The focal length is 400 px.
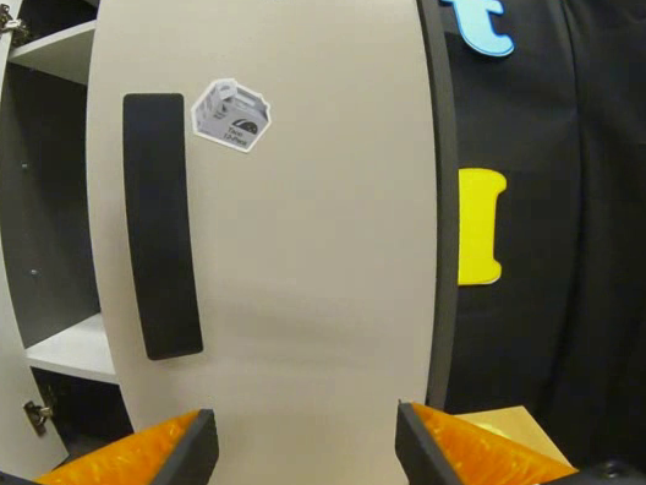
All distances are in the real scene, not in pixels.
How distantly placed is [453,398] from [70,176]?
1127mm

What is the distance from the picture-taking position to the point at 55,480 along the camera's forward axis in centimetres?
7.2

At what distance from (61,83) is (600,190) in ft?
4.13

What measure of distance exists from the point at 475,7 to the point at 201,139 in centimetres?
109.7

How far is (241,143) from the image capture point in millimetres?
222

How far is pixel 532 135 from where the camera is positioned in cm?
92.6

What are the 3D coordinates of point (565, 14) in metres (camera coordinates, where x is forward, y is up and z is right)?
(0.869, 0.824, 0.802)

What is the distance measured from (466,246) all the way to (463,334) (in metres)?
0.28

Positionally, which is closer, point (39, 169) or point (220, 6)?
point (220, 6)

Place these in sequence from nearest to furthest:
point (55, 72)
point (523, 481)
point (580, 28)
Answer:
1. point (523, 481)
2. point (55, 72)
3. point (580, 28)

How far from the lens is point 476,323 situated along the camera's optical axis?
99.3cm

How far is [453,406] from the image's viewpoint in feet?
3.37

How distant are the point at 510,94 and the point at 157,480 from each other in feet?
3.72

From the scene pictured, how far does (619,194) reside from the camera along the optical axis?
2.696ft

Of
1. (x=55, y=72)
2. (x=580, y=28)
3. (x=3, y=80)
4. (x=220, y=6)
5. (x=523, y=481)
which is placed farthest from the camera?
(x=580, y=28)

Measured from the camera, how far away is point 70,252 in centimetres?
50.0

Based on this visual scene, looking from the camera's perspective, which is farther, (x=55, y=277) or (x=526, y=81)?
(x=526, y=81)

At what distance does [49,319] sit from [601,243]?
1.25 meters

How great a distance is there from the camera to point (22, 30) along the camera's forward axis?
32.5cm

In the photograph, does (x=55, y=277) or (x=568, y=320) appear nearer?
(x=55, y=277)

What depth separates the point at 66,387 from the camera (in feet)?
1.49

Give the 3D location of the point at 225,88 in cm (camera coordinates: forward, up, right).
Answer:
(21.2, 10.4, -5.7)

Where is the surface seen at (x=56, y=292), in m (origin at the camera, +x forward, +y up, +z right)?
(0.464, -0.083, -0.381)
